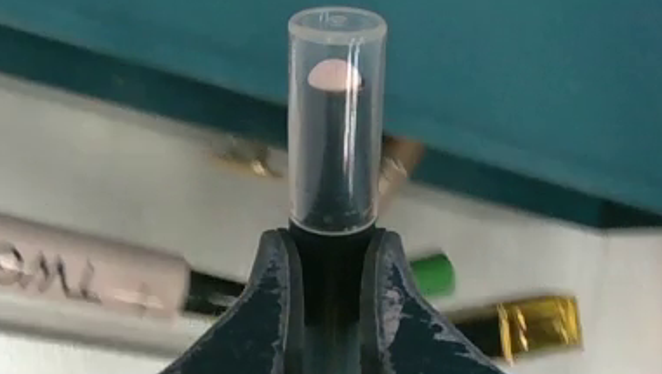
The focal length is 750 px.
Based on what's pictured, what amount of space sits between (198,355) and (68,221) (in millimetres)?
296

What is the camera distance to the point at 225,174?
38.9cm

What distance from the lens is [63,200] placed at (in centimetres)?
36.2

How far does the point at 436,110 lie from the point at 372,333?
165mm

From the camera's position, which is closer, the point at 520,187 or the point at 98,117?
the point at 520,187

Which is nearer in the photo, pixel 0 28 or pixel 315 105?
pixel 315 105

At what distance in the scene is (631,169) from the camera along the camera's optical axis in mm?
274

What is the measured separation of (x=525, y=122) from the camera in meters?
0.261

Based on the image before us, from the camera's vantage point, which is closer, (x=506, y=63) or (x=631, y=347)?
(x=506, y=63)

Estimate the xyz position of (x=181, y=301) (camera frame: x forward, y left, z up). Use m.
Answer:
(0.268, 0.053, -0.040)

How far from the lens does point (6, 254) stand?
247 millimetres

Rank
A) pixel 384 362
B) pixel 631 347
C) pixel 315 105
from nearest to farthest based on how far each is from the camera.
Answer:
pixel 384 362 → pixel 315 105 → pixel 631 347

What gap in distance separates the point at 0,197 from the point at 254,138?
0.439 feet

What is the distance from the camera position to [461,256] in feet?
1.419

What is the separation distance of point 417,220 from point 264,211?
0.290 ft

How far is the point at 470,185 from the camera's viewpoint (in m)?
0.332

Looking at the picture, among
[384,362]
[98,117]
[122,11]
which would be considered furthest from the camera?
[98,117]

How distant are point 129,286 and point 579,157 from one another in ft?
0.540

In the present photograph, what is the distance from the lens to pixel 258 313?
9.9cm

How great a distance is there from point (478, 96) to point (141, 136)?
7.44 inches

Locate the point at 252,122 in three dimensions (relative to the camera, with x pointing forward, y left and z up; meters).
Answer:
(0.302, 0.031, 0.026)

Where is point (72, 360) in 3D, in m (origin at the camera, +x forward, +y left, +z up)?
(0.359, 0.122, -0.081)

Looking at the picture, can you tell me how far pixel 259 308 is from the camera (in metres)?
0.101
